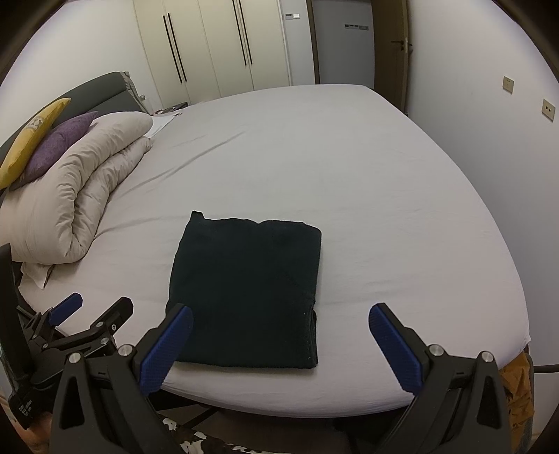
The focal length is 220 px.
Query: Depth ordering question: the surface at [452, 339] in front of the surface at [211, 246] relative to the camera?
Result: yes
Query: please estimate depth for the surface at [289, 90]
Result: about 118.6 cm
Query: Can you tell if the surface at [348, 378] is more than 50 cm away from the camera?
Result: no
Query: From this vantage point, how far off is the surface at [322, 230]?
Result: about 39.7 cm
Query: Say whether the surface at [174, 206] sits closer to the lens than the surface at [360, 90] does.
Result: yes
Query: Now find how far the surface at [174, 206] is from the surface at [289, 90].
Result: about 118.5 cm
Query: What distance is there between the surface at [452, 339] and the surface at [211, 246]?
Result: about 45.3 cm
